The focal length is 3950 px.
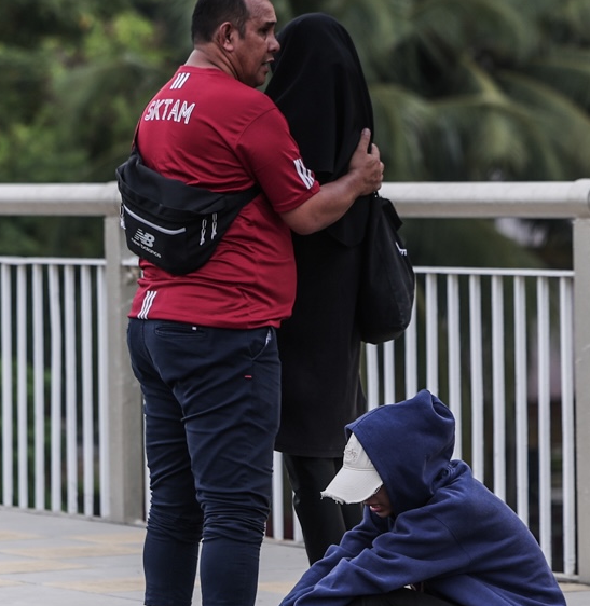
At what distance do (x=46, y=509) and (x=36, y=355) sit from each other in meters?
0.67

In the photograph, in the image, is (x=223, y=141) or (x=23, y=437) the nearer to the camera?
(x=223, y=141)

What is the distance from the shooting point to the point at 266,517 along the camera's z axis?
9815 mm

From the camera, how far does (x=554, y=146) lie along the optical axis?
5350 cm

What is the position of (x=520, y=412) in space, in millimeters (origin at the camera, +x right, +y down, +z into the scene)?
(781, 379, 13677)

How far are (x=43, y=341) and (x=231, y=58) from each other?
7213 millimetres

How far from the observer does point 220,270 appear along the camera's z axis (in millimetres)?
9469

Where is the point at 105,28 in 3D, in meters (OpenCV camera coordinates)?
(-3.02, -4.37, 62.87)

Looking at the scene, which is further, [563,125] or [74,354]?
[563,125]

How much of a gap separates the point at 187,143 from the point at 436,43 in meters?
47.2

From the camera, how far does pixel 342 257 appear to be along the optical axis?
1022 centimetres

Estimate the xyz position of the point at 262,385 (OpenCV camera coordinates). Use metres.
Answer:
(-0.08, 0.20, 9.53)

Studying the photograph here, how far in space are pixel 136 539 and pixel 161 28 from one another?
192 feet

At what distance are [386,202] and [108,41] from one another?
51.5 metres

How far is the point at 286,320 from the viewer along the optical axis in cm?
1030

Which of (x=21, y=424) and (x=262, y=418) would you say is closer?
(x=262, y=418)

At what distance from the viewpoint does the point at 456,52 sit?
184ft

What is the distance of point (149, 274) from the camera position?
973 cm

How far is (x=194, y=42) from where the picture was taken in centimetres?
968

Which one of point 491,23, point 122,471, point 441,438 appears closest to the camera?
point 441,438

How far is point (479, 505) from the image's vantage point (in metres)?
8.95

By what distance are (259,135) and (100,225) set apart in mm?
46764

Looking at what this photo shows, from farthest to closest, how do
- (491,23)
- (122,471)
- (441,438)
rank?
(491,23) > (122,471) > (441,438)
